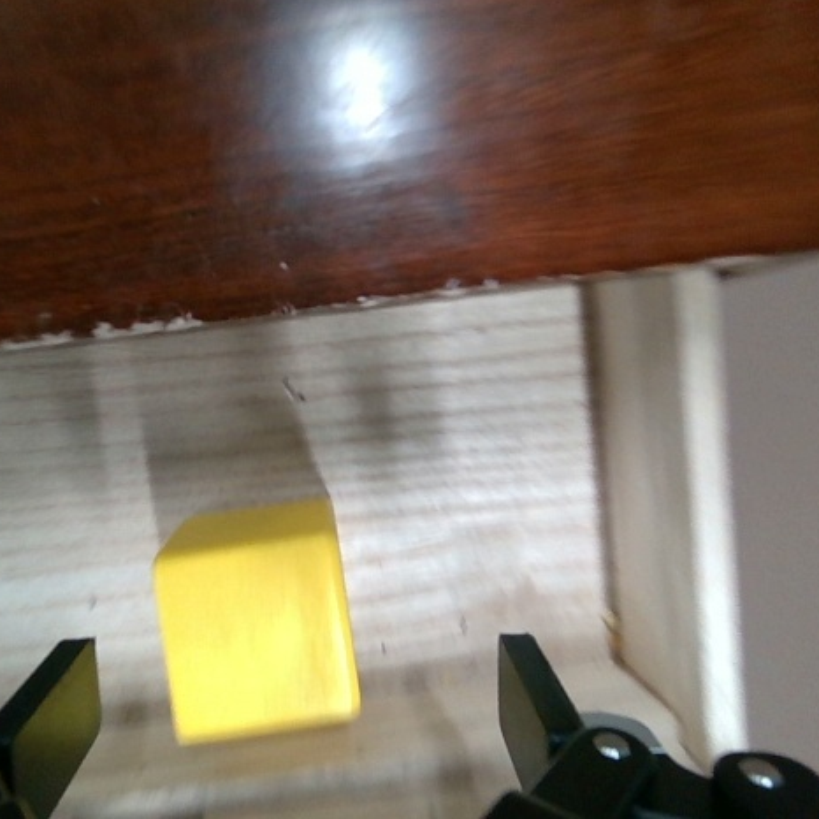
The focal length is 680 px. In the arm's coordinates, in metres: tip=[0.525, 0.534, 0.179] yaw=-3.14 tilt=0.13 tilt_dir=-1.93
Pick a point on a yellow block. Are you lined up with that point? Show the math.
Yellow block: at (252, 594)
Spot straight below the gripper: (299, 624)
Error right in the image ≈ -0.012 m
Error up in the image ≈ 0.009 m
Image right, in the arm's axes = (cos(yaw), sin(yaw)) = (cos(-3.14), sin(-3.14)) = (-1.000, -0.002)
Image up, in the arm's axes = (-sin(yaw), cos(yaw)) = (0.002, -1.000)
Move = error right · image right + error up · image up = -0.012 · (-1.000, -0.002) + 0.009 · (0.002, -1.000) = (0.012, -0.009) m
Target = tip + move = (0.525, 0.534) + (0.012, -0.009) = (0.537, 0.525) m
Distance to move = √(0.012² + (-0.009)²) = 0.015 m
Lined up (within 0.02 m)? 0.015 < 0.02, so yes
